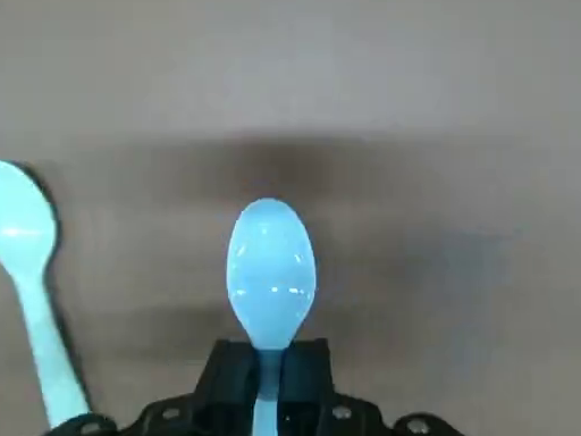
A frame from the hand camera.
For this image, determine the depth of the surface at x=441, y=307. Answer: 20.8 cm
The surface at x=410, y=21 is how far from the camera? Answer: 18.4 cm
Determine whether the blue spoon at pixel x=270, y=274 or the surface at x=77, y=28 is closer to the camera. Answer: the blue spoon at pixel x=270, y=274
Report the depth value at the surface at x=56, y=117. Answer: 19.6 cm
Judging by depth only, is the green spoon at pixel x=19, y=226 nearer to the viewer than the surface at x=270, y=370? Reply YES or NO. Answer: NO
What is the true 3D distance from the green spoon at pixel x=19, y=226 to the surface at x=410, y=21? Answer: 19.6 cm
